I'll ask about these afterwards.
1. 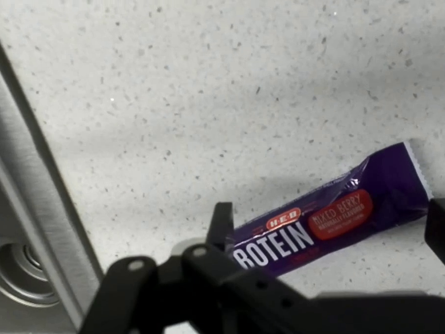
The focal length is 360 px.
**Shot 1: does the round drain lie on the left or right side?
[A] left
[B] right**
A

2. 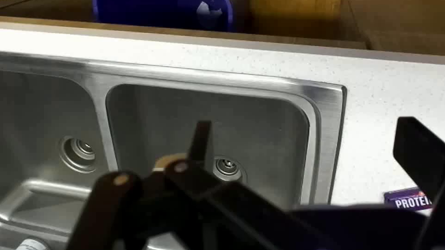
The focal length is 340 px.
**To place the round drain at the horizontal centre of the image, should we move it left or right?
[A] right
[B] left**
A

